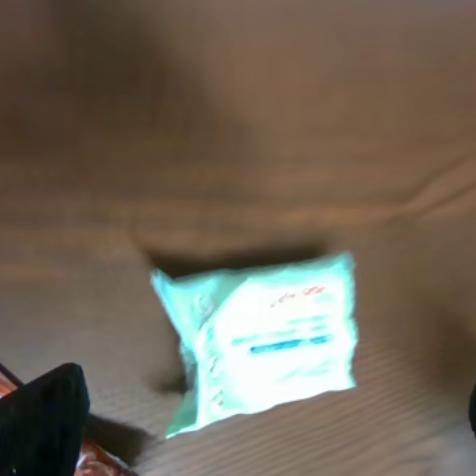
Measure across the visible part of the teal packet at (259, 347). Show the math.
True size: about 7.3 cm
Edges: (252, 268), (266, 409)
Apparent size = sqrt((266 - 252)^2 + (409 - 268)^2) = 142 px
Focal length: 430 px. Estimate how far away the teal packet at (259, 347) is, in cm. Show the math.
Depth = focal length * true size / apparent size = 430 * 7.3 / 142 = 22.1 cm
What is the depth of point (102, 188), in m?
0.214
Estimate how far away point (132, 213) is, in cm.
22.0
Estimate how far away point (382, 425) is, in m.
0.295
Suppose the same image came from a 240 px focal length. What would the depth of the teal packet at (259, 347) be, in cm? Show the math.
Depth = focal length * true size / apparent size = 240 * 7.3 / 142 = 12.3 cm
